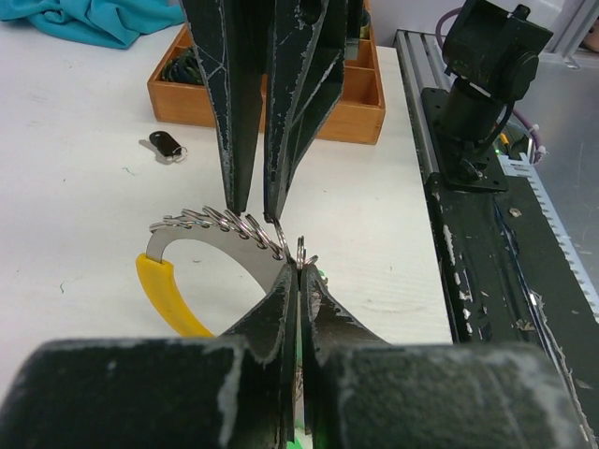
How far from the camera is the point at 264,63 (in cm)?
16.0

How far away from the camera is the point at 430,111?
1.535 feet

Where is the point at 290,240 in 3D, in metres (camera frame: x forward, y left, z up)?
(0.329, 0.013, -0.015)

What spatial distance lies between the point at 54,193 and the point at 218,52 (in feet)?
0.973

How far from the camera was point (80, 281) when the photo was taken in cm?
28.4

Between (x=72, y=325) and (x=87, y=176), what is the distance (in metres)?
0.160

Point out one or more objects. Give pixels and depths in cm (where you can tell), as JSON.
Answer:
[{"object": "small black key", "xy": [167, 144], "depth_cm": 39.0}, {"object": "brown wooden compartment tray", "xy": [348, 123], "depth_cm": 41.0}, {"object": "keyring", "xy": [226, 223]}]

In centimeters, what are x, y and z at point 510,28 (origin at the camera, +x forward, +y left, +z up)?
(31.9, -18.2, 17.3)

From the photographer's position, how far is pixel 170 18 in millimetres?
579

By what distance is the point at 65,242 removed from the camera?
306mm

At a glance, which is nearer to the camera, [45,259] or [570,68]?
[45,259]

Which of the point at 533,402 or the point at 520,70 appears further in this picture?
the point at 520,70

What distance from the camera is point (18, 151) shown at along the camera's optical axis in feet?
1.215

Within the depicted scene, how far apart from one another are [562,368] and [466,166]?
215 mm

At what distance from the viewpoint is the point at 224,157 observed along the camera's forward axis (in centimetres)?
14.2

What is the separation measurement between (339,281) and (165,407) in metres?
0.282

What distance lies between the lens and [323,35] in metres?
0.150

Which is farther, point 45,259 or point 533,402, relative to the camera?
point 45,259
